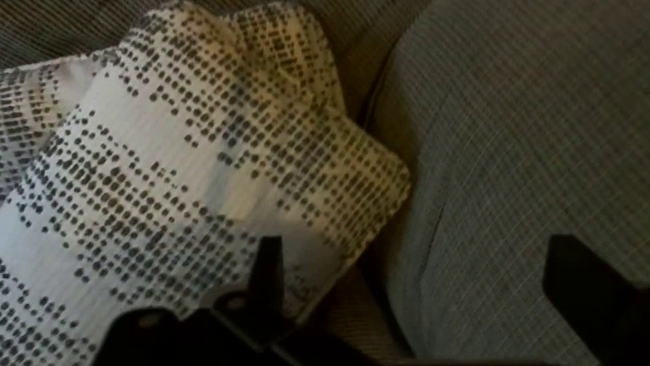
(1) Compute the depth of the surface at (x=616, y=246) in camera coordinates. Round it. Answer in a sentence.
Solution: From the lens, the surface at (x=616, y=246) is about 28 centimeters away.
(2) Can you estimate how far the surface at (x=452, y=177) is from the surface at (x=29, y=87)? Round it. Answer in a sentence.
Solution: The segment joining the surface at (x=29, y=87) and the surface at (x=452, y=177) has a length of 38 centimeters.
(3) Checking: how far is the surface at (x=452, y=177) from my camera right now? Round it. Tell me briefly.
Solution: The surface at (x=452, y=177) sits 39 centimeters from the camera.
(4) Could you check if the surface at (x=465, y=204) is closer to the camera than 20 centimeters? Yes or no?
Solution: no
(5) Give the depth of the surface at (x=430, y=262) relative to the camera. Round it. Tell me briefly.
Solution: The surface at (x=430, y=262) sits 39 centimeters from the camera.
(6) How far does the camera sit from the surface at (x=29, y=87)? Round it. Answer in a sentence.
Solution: The distance between the lens and the surface at (x=29, y=87) is 44 centimeters.
